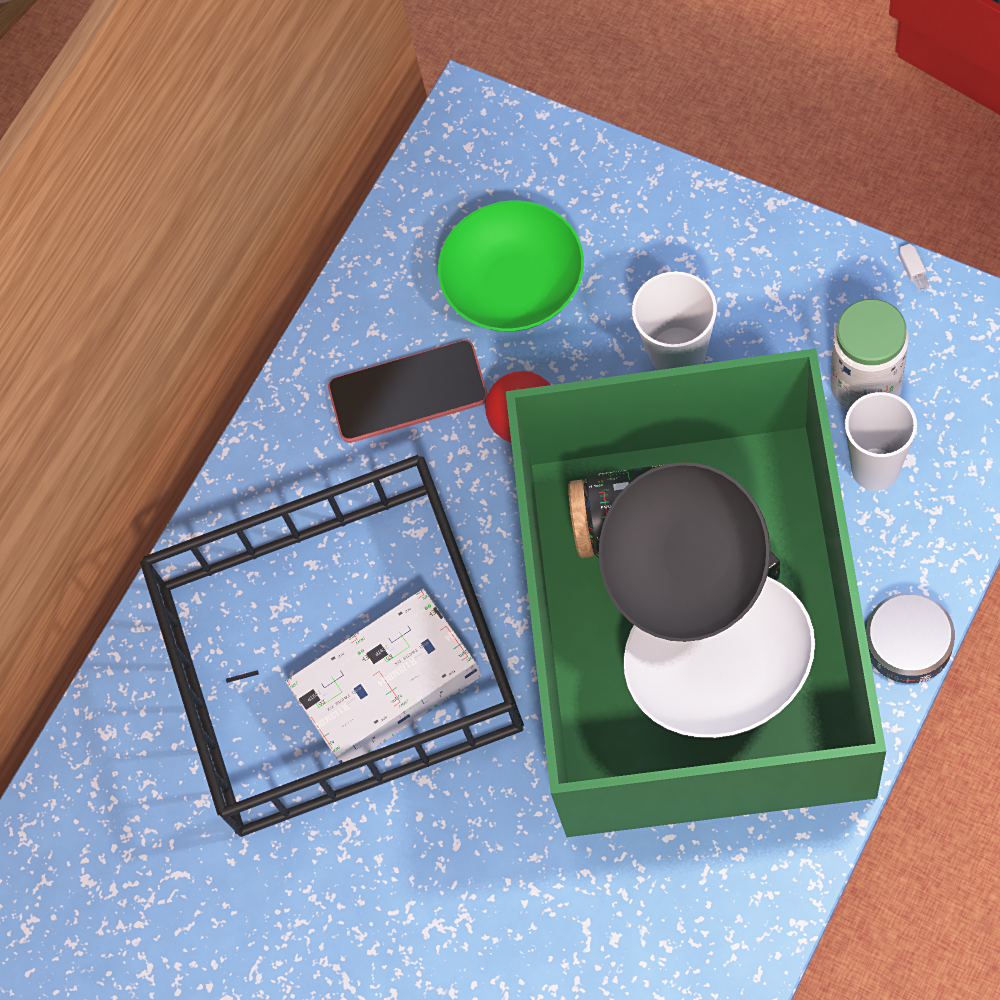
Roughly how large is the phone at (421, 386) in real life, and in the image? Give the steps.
Actual size ≈ 16.0 cm
Opposite edges: (334, 412), (480, 370)
Apparent size = √((480 - 334)² + (412 - 370)²) = 152 px
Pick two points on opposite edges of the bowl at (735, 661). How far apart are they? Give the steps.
Actual size ≈ 17.9 cm
Opposite edges: (633, 698), (813, 634)
Apparent size = √((813 - 633)² + (698 - 634)²) = 191 px
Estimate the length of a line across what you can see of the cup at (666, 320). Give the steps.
Actual size ≈ 8.2 cm
Opposite edges: (636, 325), (715, 313)
Apparent size = √((715 - 636)² + (325 - 313)²) = 80 px
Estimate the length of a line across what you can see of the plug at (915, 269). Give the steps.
Actual size ≈ 5.0 cm
Opposite edges: (904, 246), (924, 288)
Apparent size = √((924 - 904)² + (288 - 246)²) = 47 px
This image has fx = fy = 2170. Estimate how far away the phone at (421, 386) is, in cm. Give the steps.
Distance from the camera = focal length · actual size / apparent size = 2170 · 16.0 / 152 = 228.4 cm
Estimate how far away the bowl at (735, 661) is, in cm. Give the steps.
Distance from the camera = focal length · actual size / apparent size = 2170 · 17.9 / 191 = 203.4 cm
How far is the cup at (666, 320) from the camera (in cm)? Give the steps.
Distance from the camera = focal length · actual size / apparent size = 2170 · 8.2 / 80 = 222.4 cm
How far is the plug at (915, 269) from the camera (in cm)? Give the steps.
Distance from the camera = focal length · actual size / apparent size = 2170 · 5.0 / 47 = 230.9 cm
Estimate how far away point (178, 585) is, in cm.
223.3
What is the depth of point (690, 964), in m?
2.040
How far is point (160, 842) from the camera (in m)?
2.142
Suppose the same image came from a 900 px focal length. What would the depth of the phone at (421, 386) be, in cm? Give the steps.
Distance from the camera = focal length · actual size / apparent size = 900 · 16.0 / 152 = 94.7 cm
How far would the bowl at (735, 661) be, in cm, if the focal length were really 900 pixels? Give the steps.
Distance from the camera = focal length · actual size / apparent size = 900 · 17.9 / 191 = 84.3 cm
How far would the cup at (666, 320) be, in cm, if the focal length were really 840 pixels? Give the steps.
Distance from the camera = focal length · actual size / apparent size = 840 · 8.2 / 80 = 86.1 cm
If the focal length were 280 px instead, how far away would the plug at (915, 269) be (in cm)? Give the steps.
Distance from the camera = focal length · actual size / apparent size = 280 · 5.0 / 47 = 29.8 cm
